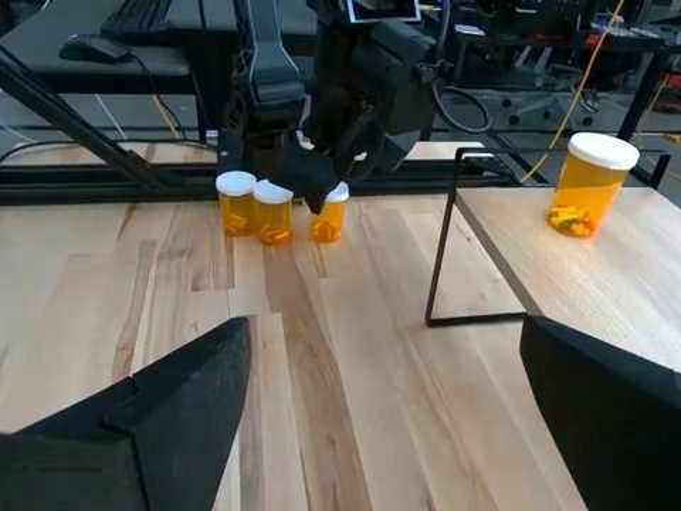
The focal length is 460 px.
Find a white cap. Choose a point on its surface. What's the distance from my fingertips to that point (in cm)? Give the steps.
Where the fingertips would meet: at (393, 333), depth ≈ 10.9 cm
White cap: at (598, 148), depth ≈ 32.0 cm
Ahead = object depth − fingertip depth = 32.0 − 10.9 = 21.1 cm
Right of the fingertips ≈ 16.4 cm
Down from the fingertips ≈ -9.3 cm
Total distance = √(ahead² + right² + down²) = √(21.1² + 16.4² + (-9.3)²) = 28.3 cm
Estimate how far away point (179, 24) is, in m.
0.81
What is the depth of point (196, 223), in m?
0.56
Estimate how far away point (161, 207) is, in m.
0.57
